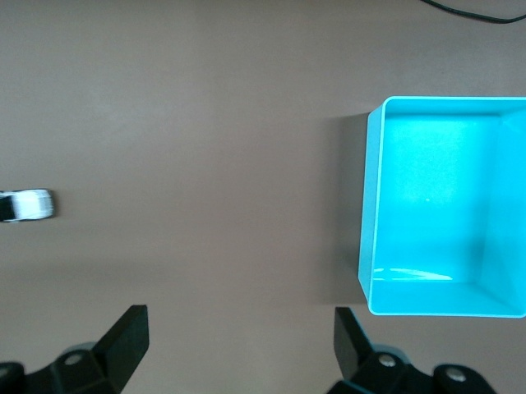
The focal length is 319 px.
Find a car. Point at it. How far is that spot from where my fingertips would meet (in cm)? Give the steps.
Where the fingertips would meet: pixel (243, 314), depth ≈ 16.4 cm
Car: pixel (27, 206), depth ≈ 54.3 cm
Forward = object depth - fingertip depth = 54.3 - 16.4 = 37.9 cm
Right of the fingertips ≈ -40.0 cm
Down from the fingertips ≈ -4.6 cm
Total distance = √(forward² + right² + down²) = √(37.9² + (-40.0)² + (-4.6)²) = 55.3 cm
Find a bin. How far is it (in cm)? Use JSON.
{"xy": [371, 206], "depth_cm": 48.9}
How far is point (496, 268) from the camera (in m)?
0.532
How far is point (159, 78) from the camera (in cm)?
53.6
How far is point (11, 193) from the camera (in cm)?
54.6
